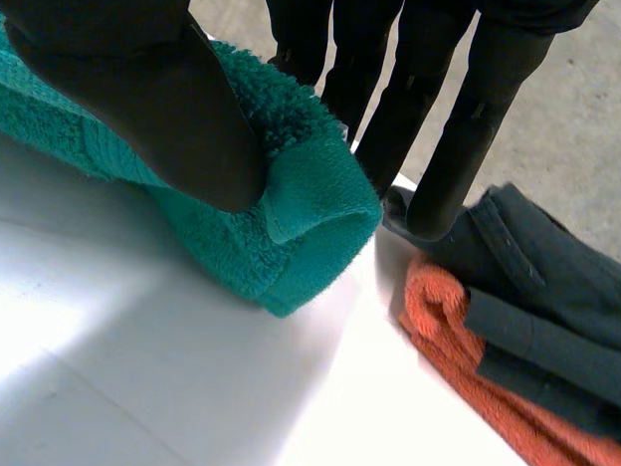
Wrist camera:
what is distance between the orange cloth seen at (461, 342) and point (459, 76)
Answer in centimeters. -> Around 43.8 centimeters
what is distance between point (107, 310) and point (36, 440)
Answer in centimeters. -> Around 5.4 centimeters
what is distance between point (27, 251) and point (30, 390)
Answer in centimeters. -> Around 6.3 centimeters
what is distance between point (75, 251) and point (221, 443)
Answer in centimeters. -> Around 10.4 centimeters
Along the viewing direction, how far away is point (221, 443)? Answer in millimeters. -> Around 145 millimeters
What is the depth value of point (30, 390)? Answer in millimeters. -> Around 125 millimeters
